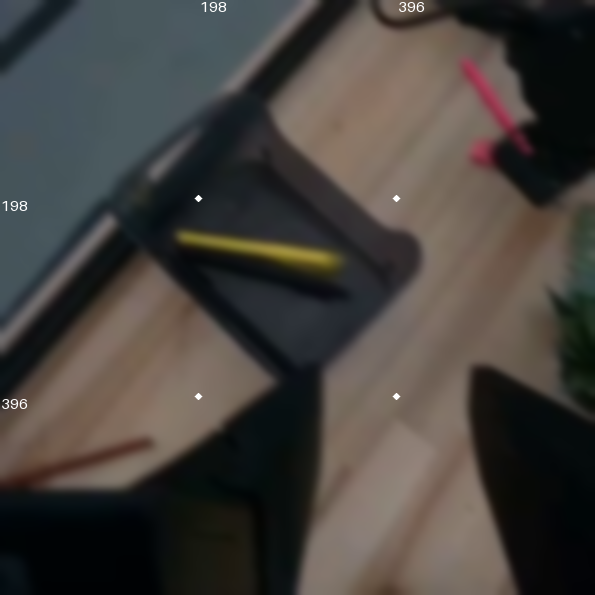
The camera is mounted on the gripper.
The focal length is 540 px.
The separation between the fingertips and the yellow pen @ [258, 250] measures 13.5 inches.
